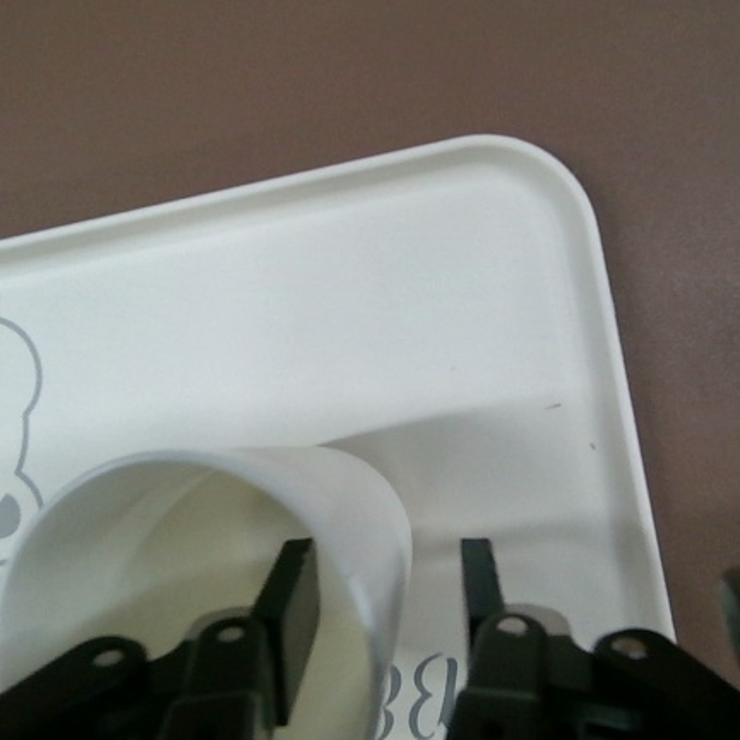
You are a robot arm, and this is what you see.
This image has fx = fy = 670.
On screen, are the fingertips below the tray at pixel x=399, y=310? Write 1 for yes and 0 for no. 1
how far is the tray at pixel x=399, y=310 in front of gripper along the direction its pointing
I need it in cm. approximately 4.8cm
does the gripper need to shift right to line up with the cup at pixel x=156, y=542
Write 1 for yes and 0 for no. 0
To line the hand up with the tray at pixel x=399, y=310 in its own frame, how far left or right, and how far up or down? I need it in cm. 0.2cm to the right; 6.1cm up
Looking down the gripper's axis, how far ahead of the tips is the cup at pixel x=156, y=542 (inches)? approximately 0.5in
